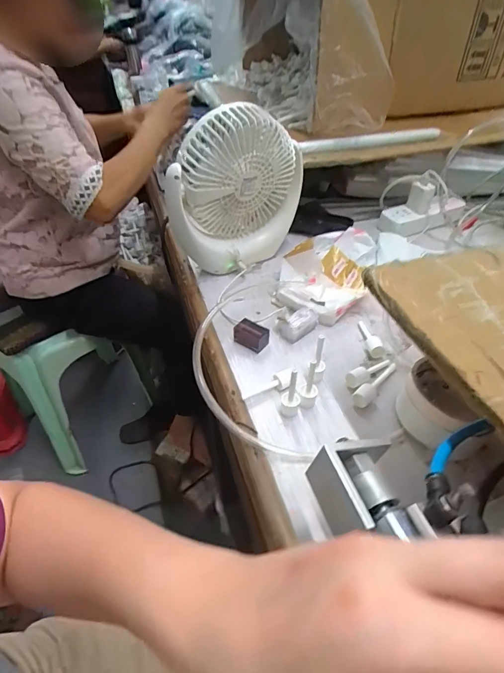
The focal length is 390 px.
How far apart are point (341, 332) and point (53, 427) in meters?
0.856

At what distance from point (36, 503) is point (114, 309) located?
681 millimetres

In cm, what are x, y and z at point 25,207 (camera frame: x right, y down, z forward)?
(-42.3, -24.0, 73.2)

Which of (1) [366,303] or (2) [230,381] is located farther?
(1) [366,303]

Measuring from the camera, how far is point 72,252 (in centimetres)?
80.6

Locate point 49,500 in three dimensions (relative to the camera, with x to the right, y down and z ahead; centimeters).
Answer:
(-13.9, 11.3, 27.1)

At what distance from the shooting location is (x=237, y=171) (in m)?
0.499

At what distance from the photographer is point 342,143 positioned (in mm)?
612

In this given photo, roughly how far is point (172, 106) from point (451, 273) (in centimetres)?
61.5

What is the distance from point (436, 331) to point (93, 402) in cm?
126.2

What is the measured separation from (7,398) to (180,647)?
1247 millimetres

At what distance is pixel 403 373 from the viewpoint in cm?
45.7

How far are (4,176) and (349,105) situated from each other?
60.9 centimetres

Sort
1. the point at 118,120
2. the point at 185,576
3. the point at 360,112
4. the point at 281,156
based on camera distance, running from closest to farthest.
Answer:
1. the point at 185,576
2. the point at 281,156
3. the point at 360,112
4. the point at 118,120

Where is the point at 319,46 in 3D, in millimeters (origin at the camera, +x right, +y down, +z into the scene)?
(102, -439, 596)

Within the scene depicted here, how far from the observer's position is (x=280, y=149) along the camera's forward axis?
526 millimetres

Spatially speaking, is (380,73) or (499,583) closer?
(499,583)

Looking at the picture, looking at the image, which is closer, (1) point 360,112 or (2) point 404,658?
(2) point 404,658

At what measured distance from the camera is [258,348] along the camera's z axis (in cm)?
47.3

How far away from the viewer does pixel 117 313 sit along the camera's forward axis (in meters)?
0.911

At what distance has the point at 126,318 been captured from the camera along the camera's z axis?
3.036ft

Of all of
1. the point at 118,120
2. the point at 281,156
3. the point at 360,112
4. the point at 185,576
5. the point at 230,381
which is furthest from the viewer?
the point at 118,120

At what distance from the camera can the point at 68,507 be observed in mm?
263
